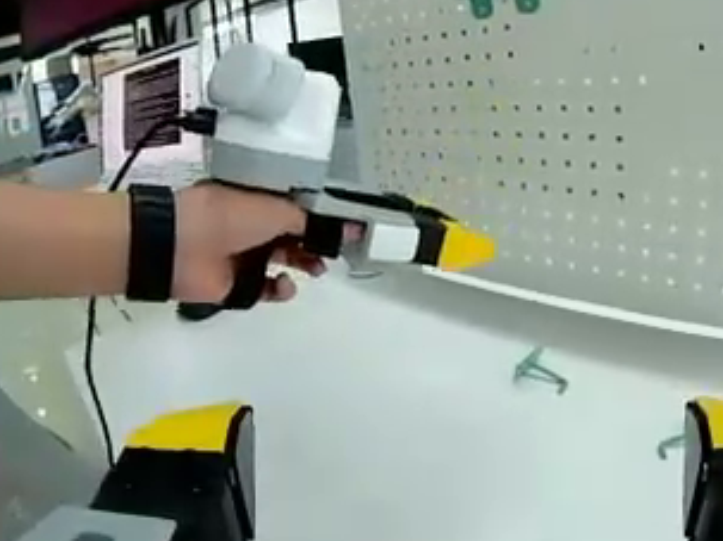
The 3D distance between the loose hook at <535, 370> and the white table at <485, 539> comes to 176 mm.
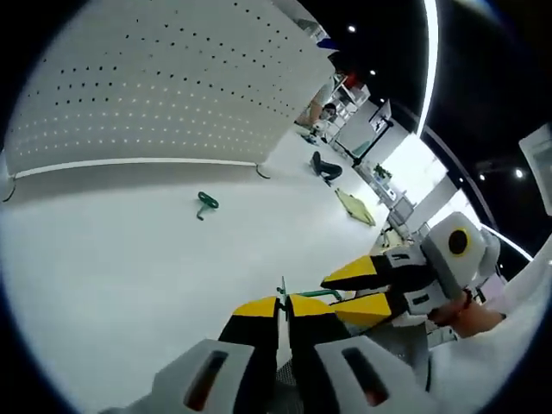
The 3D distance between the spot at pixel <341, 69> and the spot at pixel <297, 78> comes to 4466 mm.
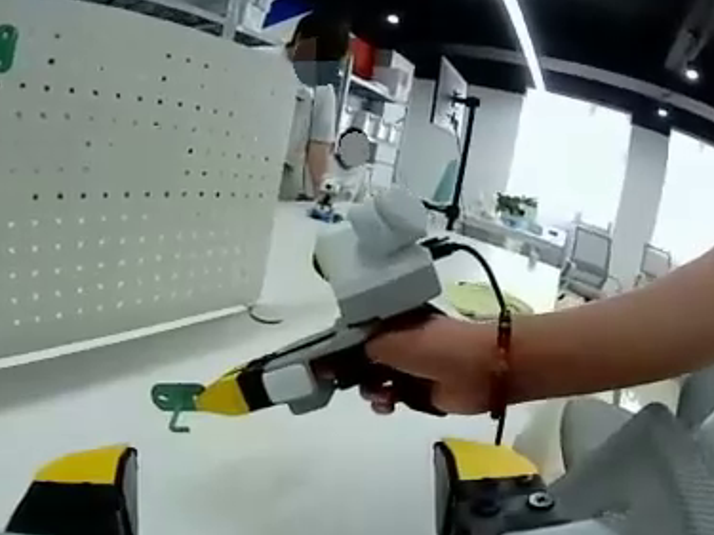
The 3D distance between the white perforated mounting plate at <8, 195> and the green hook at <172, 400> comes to 239 mm.
